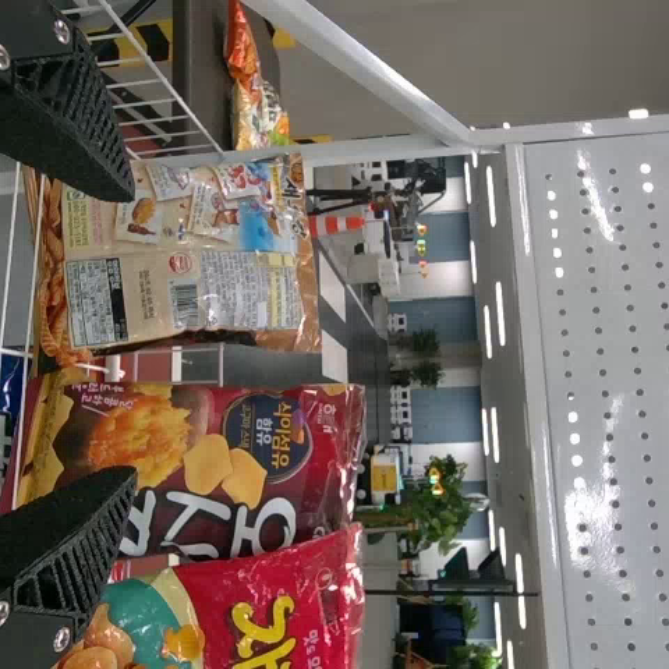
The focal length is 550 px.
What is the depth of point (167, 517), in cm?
36.6
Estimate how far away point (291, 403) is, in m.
0.419
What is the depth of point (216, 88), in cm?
123.1
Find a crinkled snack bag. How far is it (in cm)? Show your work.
Pixel: (248, 470)
Edges: (13, 459), (354, 476)
Apparent size = √((354 - 13)² + (476 - 459)²) = 341 px
True size ≈ 24.0 cm
Distance = focal length · true size / apparent size = 550 · 24.0 / 341 = 38.7 cm
